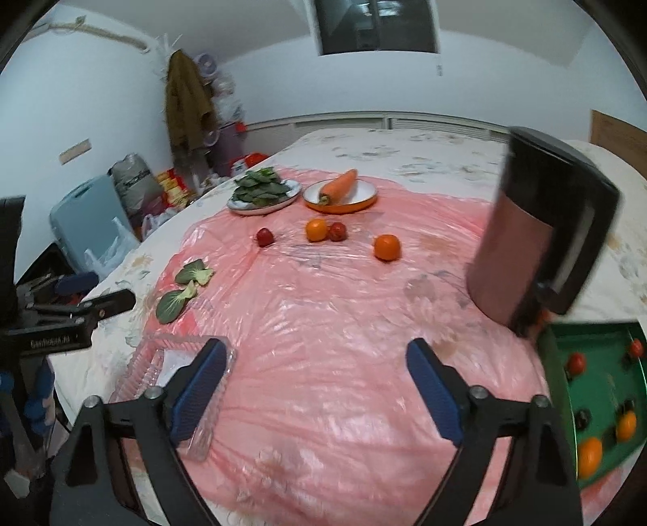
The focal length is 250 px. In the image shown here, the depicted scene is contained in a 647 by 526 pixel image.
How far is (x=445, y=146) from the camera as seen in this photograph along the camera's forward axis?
0.907 metres

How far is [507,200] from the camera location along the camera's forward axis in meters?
0.210

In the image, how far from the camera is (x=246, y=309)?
0.323 m

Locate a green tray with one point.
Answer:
(599, 389)

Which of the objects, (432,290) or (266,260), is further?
(266,260)

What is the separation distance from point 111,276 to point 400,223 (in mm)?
652

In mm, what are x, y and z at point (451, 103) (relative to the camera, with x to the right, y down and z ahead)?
(993, -1241, 1324)

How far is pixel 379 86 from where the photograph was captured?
1451mm

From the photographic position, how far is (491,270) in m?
0.259

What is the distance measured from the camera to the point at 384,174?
65.1 centimetres

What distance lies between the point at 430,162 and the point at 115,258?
1.520m

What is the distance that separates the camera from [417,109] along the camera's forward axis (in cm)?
146.7

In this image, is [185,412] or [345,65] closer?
[185,412]

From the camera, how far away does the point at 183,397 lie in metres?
0.069

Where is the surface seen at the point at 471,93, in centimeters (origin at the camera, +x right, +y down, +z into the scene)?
(113.5, -130.0, 119.8)

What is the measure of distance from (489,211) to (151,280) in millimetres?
690

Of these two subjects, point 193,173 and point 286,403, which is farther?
point 193,173

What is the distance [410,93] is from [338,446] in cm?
203.3
